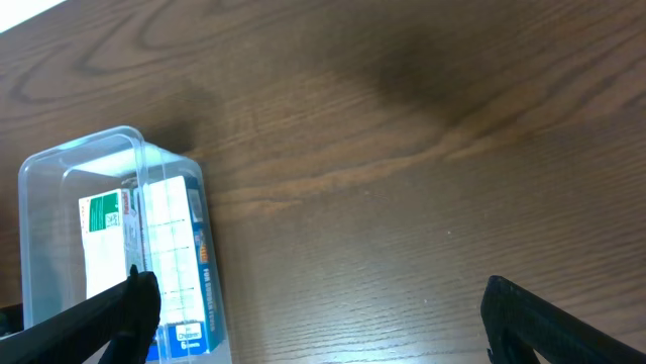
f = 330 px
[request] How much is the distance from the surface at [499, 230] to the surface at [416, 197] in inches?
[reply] 2.9 inches.
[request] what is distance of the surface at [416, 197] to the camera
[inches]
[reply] 11.6 inches.
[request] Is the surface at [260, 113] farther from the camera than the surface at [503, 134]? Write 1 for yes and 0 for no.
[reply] 1
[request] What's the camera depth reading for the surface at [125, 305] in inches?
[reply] 3.1 inches.
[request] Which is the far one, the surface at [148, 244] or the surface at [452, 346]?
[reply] The surface at [148, 244].
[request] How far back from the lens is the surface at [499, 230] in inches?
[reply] 10.9 inches.
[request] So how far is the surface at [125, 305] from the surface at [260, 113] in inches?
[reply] 11.1 inches.
